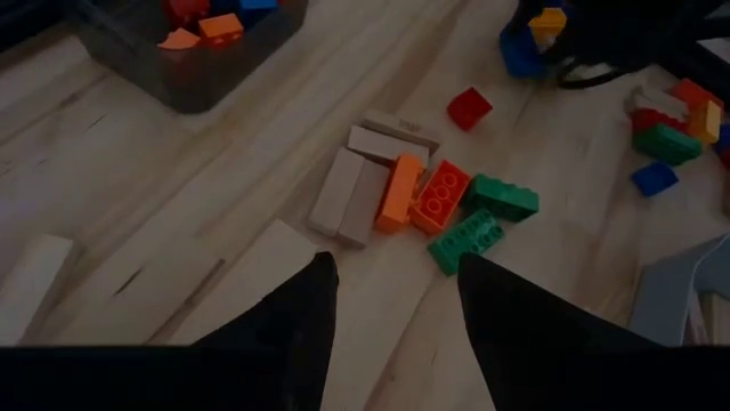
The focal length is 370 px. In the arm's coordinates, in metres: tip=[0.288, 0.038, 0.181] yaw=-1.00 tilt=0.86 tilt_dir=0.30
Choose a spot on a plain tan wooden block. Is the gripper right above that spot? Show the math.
Plain tan wooden block: at (358, 222)
Spot straight below the gripper: (306, 347)
Gap right in the image ≈ 0.033 m
Gap up in the image ≈ 0.095 m
Image right, in the arm's axes = (cos(yaw), sin(yaw)) = (cos(-1.00), sin(-1.00)) = (0.540, -0.841)
Image up, in the arm's axes = (-sin(yaw), cos(yaw)) = (0.841, 0.540)
Move = gap right × image right + gap up × image up = 0.033 × (0.540, -0.841) + 0.095 × (0.841, 0.540) = (0.098, 0.024) m
New position = tip + move = (0.288, 0.038) + (0.098, 0.024) = (0.386, 0.062) m
Distance to move = √(0.098² + 0.024²) = 0.101 m
Lined up (within 0.02 m)? 0.101 ≥ 0.02, so no
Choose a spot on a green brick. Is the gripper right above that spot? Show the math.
Green brick: at (472, 235)
Spot straight below the gripper: (306, 347)
Gap right in the image ≈ 0.133 m
Gap up in the image ≈ 0.092 m
Image right, in the arm's axes = (cos(yaw), sin(yaw)) = (cos(-1.00), sin(-1.00)) = (0.540, -0.841)
Image up, in the arm's axes = (-sin(yaw), cos(yaw)) = (0.841, 0.540)
Move = gap right × image right + gap up × image up = 0.133 × (0.540, -0.841) + 0.092 × (0.841, 0.540) = (0.149, -0.062) m
New position = tip + move = (0.288, 0.038) + (0.149, -0.062) = (0.437, -0.024) m
Distance to move = √(0.149² + (-0.062)²) = 0.161 m
Lined up (within 0.02 m)? 0.161 ≥ 0.02, so no
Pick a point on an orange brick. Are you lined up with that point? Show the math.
Orange brick: at (391, 222)
Spot straight below the gripper: (306, 347)
Gap right in the image ≈ 0.057 m
Gap up in the image ≈ 0.093 m
Image right, in the arm's axes = (cos(yaw), sin(yaw)) = (cos(-1.00), sin(-1.00)) = (0.540, -0.841)
Image up, in the arm's axes = (-sin(yaw), cos(yaw)) = (0.841, 0.540)
Move = gap right × image right + gap up × image up = 0.057 × (0.540, -0.841) + 0.093 × (0.841, 0.540) = (0.109, 0.002) m
New position = tip + move = (0.288, 0.038) + (0.109, 0.002) = (0.397, 0.040) m
Distance to move = √(0.109² + 0.002²) = 0.109 m
Lined up (within 0.02 m)? 0.109 ≥ 0.02, so no
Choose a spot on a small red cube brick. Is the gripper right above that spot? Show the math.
Small red cube brick: at (470, 106)
Spot straight below the gripper: (306, 347)
Gap right in the image ≈ 0.144 m
Gap up in the image ≈ 0.230 m
Image right, in the arm's axes = (cos(yaw), sin(yaw)) = (cos(-1.00), sin(-1.00)) = (0.540, -0.841)
Image up, in the arm's axes = (-sin(yaw), cos(yaw)) = (0.841, 0.540)
Move = gap right × image right + gap up × image up = 0.144 × (0.540, -0.841) + 0.230 × (0.841, 0.540) = (0.271, 0.003) m
New position = tip + move = (0.288, 0.038) + (0.271, 0.003) = (0.559, 0.041) m
Distance to move = √(0.271² + 0.003²) = 0.271 m
Lined up (within 0.02 m)? 0.271 ≥ 0.02, so no
